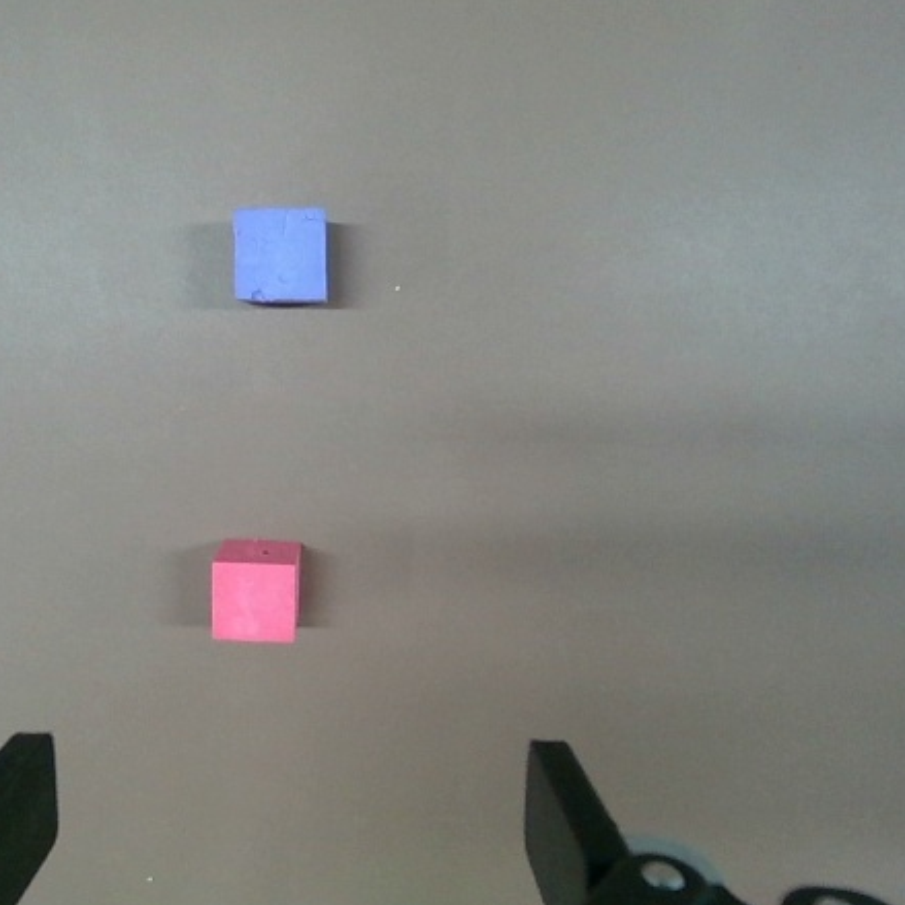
In a straight line, how far is the purple-blue block from the fingertips? -> 16.8 in
What direction, left or right, puts the gripper in line with the pinkish-red cube? -> left
Project the fingertip-to-pinkish-red cube vector onto the approach axis: how long is it? -> 15.8 in
